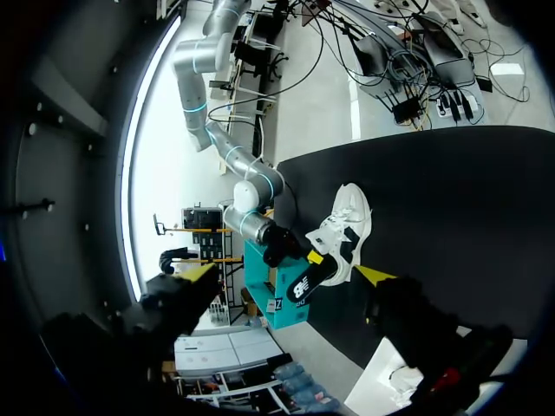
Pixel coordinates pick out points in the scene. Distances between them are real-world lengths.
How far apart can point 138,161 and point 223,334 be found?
3.489 metres

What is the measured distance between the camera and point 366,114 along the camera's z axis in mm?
1244

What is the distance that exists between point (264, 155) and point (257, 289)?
8.811 feet

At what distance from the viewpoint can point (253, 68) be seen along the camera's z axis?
2.787 m

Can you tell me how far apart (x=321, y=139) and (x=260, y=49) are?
8.060 feet

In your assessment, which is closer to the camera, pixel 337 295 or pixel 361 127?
pixel 337 295

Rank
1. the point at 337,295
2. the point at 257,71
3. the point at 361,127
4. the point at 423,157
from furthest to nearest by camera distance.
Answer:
the point at 257,71, the point at 361,127, the point at 337,295, the point at 423,157

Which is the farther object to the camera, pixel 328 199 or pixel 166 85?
pixel 166 85

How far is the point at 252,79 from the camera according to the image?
10.504 feet

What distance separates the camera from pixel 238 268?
322.6 cm

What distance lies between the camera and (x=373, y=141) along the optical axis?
42.5 cm

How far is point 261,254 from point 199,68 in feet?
2.336

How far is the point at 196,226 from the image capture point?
270.7 centimetres

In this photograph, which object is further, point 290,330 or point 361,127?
point 290,330

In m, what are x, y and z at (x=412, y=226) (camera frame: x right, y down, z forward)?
(0.289, 0.051, 0.327)

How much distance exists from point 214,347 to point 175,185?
2921mm

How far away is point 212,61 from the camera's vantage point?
37.3 cm

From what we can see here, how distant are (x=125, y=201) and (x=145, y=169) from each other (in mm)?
668

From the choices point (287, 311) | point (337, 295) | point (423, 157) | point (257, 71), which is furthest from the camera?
point (257, 71)

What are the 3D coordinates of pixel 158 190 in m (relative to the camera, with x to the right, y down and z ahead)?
(-2.138, -0.235, 2.635)

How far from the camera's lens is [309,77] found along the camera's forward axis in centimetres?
195.5

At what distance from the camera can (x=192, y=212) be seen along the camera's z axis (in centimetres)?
268.8

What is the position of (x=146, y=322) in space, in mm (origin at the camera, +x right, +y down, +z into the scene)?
(-52, 46, 44)
